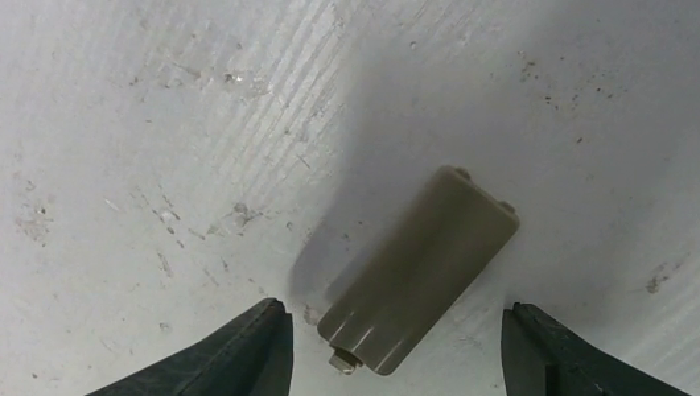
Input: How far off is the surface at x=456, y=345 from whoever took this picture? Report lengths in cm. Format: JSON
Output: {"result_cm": 15}
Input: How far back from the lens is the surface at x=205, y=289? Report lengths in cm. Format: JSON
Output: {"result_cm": 16}
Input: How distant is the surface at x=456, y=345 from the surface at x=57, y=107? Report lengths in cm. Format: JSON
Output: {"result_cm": 12}
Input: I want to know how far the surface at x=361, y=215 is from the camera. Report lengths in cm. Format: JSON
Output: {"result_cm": 14}
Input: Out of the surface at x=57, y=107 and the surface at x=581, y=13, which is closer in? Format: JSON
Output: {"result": "surface at x=581, y=13"}
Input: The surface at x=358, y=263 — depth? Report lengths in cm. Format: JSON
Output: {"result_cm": 15}
